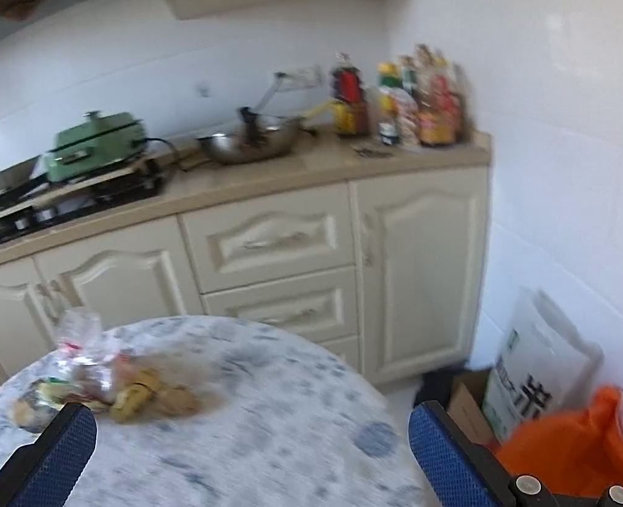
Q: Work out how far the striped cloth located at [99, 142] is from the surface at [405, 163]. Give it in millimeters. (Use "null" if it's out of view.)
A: null
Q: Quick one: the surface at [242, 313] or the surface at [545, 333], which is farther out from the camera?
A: The more distant is the surface at [242, 313].
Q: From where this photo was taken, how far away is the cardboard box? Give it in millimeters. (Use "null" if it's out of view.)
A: It's 926 millimeters away.
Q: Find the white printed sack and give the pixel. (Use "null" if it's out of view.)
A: [541, 377]
